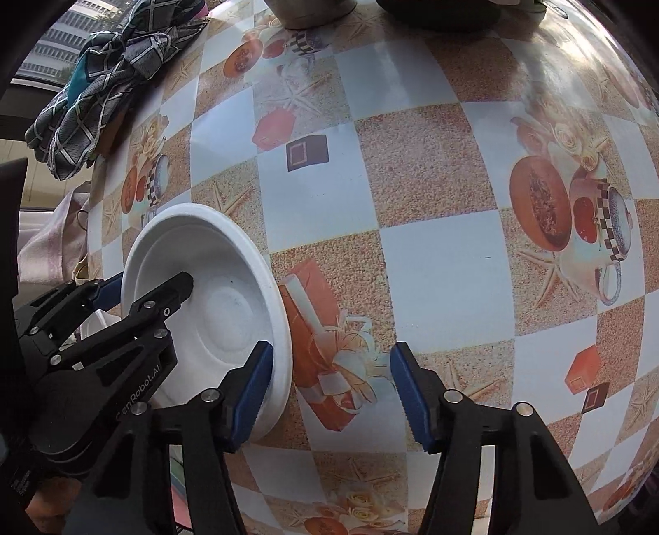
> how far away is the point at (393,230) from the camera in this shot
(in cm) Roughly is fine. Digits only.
13
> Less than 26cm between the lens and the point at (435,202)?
yes
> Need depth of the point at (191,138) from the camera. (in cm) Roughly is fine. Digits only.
18
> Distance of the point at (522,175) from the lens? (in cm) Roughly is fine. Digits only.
10
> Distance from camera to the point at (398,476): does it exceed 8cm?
yes
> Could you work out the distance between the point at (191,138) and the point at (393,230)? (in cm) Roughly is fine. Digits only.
19
